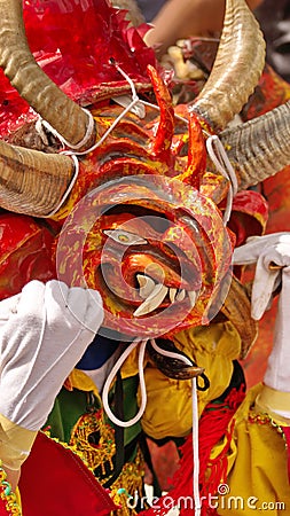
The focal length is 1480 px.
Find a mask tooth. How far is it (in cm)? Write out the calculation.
Position in the image: (153, 301)
Edge pixels: (135, 317), (166, 287)
Apparent size = √((166 - 135)² + (317 - 287)²) = 43 px
True size ≈ 4.8 cm
Distance from the camera = focal length × true size / apparent size = 1480 × 4.8 / 43 = 165.2 cm
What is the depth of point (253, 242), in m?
1.834
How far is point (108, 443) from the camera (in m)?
1.822
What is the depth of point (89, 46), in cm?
177.2
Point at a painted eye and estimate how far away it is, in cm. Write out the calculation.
Position in the image: (125, 237)
Edge pixels: (103, 232), (147, 242)
Apparent size = √((147 - 103)² + (242 - 232)²) = 45 px
True size ≈ 5.0 cm
Distance from the camera = focal length × true size / apparent size = 1480 × 5.0 / 45 = 164.4 cm
